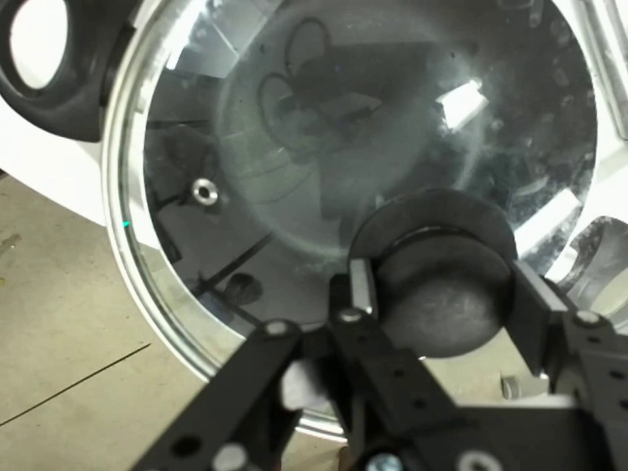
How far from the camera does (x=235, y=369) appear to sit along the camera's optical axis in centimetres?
10.5

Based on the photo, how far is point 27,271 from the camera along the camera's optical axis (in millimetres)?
1180

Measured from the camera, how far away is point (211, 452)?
0.083 m

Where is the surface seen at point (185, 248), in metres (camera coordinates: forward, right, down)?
(0.242, -0.063, 0.007)

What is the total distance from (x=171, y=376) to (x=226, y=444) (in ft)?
4.562

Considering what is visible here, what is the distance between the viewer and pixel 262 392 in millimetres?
97

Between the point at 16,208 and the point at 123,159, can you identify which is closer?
the point at 123,159

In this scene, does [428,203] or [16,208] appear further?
[16,208]

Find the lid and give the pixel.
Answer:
(385,131)

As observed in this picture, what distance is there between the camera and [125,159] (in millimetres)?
208

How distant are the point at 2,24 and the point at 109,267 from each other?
41.57 inches

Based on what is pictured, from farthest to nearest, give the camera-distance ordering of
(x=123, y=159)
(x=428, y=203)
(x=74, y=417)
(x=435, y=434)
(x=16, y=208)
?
(x=74, y=417) → (x=16, y=208) → (x=123, y=159) → (x=428, y=203) → (x=435, y=434)

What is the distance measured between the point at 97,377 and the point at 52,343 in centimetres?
14.7

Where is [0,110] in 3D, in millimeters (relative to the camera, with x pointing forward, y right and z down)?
(337, -208, -84)

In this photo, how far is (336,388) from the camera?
4.71 inches

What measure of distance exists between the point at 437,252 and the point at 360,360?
6.2 cm

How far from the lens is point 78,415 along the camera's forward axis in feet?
4.540

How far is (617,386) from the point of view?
0.292 ft
